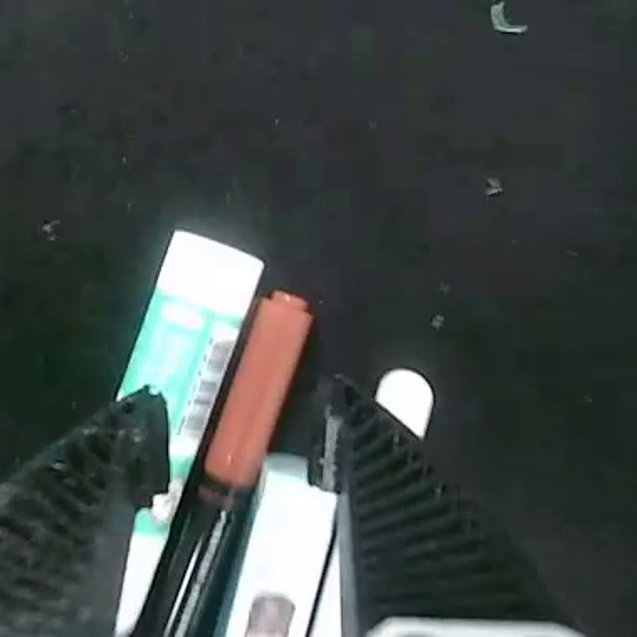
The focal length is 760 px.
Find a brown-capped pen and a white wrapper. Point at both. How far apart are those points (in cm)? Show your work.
Brown-capped pen: pixel (257, 380), depth ≈ 16.1 cm
White wrapper: pixel (268, 592), depth ≈ 15.7 cm
Difference in the image plane ≈ 4.3 cm
Depth difference = 16.1 - 15.7 = 0.4 cm
Distance = √(difference in the image plane² + depth difference²) = √(4.3² + 0.4²) = 4.3 cm
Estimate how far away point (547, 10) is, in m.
0.166
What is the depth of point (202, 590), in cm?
16.4
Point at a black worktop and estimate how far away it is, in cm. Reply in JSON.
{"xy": [461, 120], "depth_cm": 16.8}
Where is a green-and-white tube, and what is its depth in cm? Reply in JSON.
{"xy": [194, 330], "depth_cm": 15.3}
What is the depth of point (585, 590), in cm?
17.6
